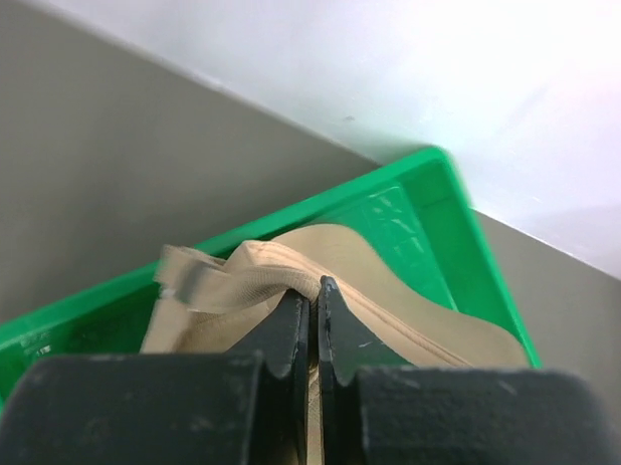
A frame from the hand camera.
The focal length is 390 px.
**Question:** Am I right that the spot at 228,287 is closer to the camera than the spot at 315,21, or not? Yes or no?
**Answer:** yes

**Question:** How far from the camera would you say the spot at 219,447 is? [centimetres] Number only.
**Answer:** 3.0

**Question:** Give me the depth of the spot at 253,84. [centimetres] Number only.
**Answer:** 32.4

